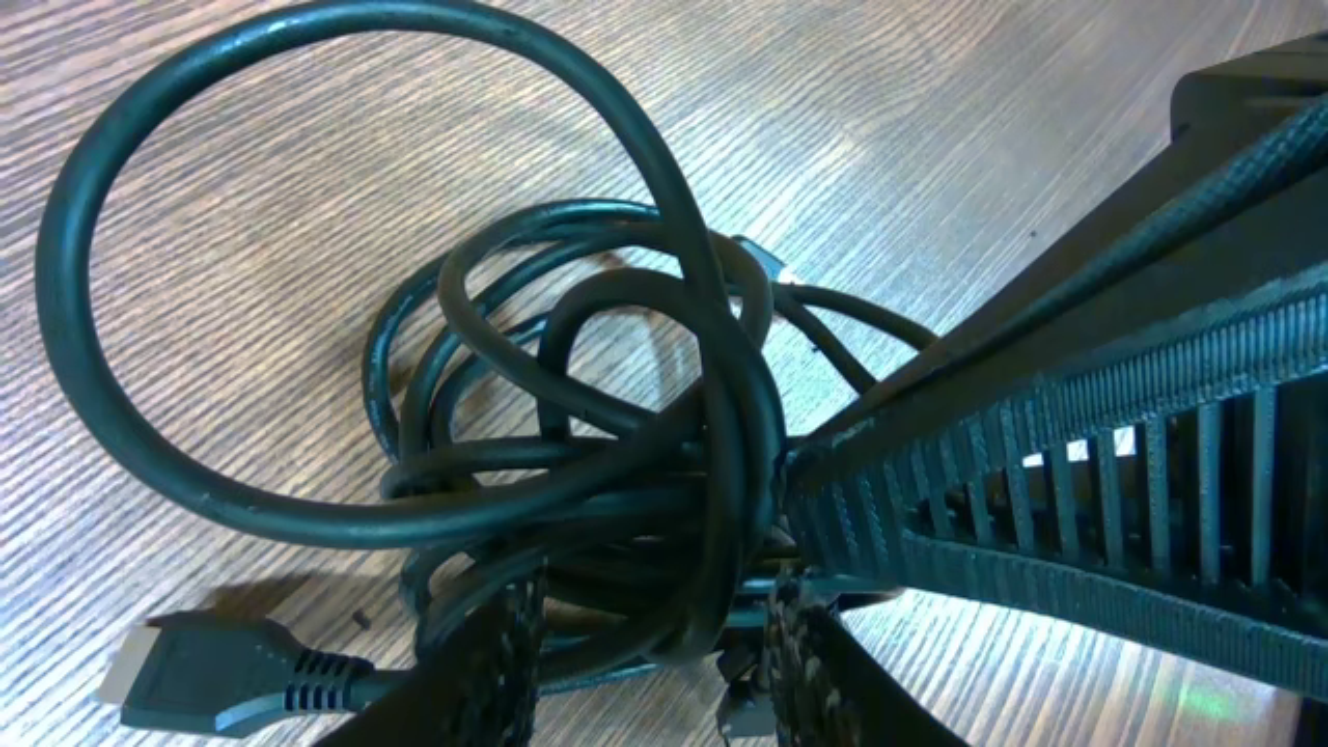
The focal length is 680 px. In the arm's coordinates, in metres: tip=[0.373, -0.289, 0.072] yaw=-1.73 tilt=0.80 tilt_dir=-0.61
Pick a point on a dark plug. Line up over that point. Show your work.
Dark plug: at (208, 669)
Spot straight below the gripper: (614, 603)
Error right in the picture ≈ -0.062 m
Error up in the picture ≈ -0.015 m
Picture right, in the arm's axes = (cos(yaw), sin(yaw)) = (cos(-1.73), sin(-1.73)) = (-0.159, -0.987)
Picture up, in the arm's axes = (-sin(yaw), cos(yaw)) = (0.987, -0.159)
Move = error right × picture right + error up × picture up = -0.062 × (-0.159, -0.987) + (-0.015) × (0.987, -0.159) = (-0.005, 0.064) m
New position = tip + move = (0.373, -0.289) + (-0.005, 0.064) = (0.368, -0.225) m
Distance to move = √((-0.005)² + 0.064²) = 0.064 m
Already lined up (within 0.02 m)? 0.064 ≥ 0.02, so no
